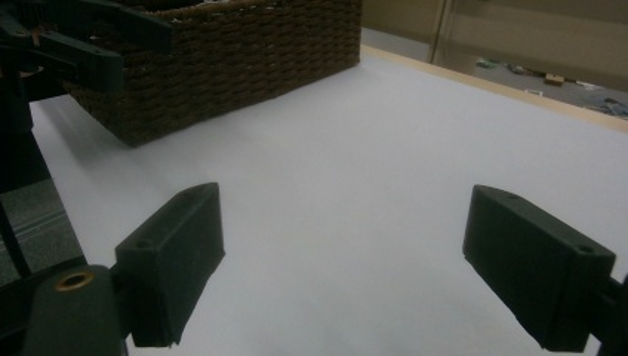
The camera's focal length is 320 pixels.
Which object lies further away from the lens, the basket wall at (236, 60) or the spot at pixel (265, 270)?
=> The more distant is the basket wall at (236, 60).
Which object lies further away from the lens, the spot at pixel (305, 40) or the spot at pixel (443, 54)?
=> The more distant is the spot at pixel (443, 54).
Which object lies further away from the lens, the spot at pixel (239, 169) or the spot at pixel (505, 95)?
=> The more distant is the spot at pixel (505, 95).
